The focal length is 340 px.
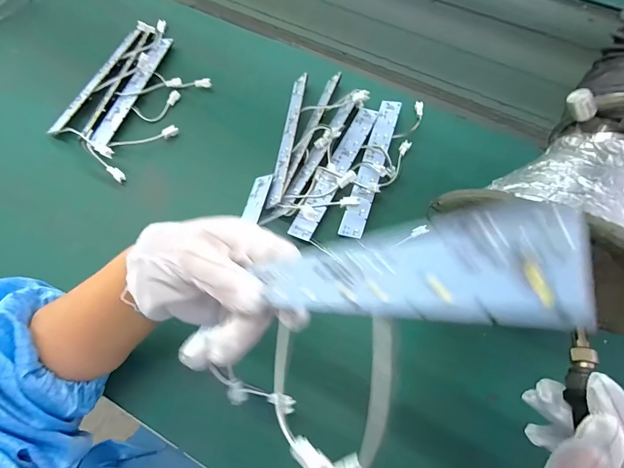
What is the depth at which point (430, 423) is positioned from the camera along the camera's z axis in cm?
29.6

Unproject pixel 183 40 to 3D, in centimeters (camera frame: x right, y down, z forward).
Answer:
(-17.7, -26.7, 47.0)

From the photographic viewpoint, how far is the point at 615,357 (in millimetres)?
312

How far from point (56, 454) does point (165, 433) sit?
0.072 meters

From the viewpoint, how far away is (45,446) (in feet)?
0.759

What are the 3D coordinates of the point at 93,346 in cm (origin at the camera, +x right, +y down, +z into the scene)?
(-15.7, 8.1, 24.6)

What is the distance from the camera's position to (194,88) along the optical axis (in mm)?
438

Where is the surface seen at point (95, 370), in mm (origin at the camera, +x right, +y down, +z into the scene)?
(-162, 102, 255)

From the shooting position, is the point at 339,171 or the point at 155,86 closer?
the point at 339,171

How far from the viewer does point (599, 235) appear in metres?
0.179

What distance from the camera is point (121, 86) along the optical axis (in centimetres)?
42.3

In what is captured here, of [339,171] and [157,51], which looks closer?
[339,171]

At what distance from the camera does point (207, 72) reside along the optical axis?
1.466ft

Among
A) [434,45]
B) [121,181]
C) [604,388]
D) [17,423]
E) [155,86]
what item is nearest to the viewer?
[604,388]

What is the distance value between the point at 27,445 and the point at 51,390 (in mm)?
36

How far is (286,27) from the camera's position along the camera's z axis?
52.3 cm

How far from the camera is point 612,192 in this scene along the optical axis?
205 millimetres

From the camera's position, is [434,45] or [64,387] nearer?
[64,387]

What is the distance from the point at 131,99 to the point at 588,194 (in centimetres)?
46.1

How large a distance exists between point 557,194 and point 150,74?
1.517 feet

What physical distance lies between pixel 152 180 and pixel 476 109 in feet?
1.372

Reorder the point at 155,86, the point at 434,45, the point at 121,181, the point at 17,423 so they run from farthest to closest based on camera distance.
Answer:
the point at 434,45 > the point at 155,86 > the point at 121,181 > the point at 17,423

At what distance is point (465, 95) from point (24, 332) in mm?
530
